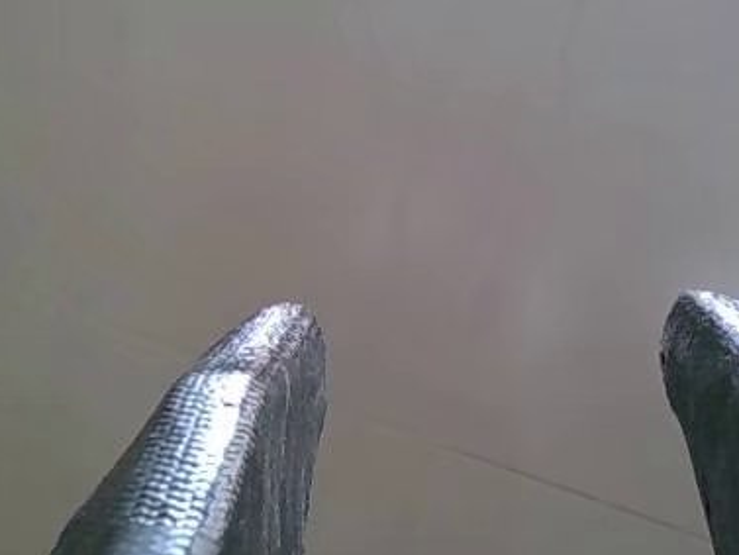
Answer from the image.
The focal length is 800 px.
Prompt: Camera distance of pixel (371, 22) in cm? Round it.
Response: Looks like 33 cm.

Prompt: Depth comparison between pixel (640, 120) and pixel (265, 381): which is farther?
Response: Looks like pixel (640, 120).

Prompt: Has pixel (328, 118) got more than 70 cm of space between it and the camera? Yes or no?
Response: No.

